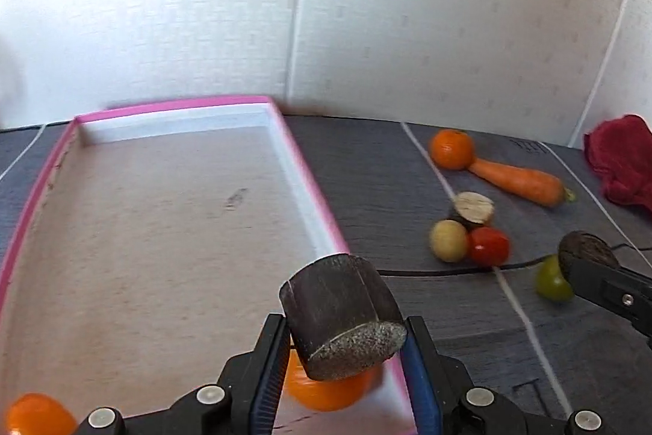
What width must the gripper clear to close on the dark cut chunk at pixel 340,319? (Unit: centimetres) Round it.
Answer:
Just about 3 cm.
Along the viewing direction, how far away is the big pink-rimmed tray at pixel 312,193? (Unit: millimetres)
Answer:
About 221 mm from the camera.
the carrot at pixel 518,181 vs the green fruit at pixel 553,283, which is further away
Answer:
The farther one is the carrot.
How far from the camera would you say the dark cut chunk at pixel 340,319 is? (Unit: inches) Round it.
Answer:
Roughly 4 in from the viewpoint.
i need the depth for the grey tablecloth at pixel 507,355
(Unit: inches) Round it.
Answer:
7 in from the camera.
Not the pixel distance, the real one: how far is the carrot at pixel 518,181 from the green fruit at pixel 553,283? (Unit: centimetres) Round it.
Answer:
I get 12 cm.
